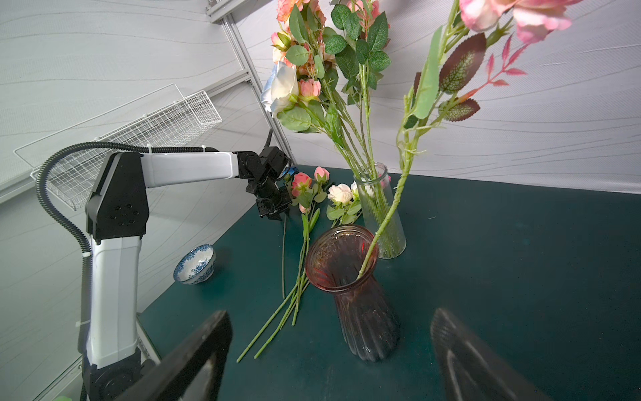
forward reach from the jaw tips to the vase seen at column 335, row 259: 191 millimetres
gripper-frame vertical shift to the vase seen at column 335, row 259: 135 millimetres down
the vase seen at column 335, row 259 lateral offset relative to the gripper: 9 millimetres to the right
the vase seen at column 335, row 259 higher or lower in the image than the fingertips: higher
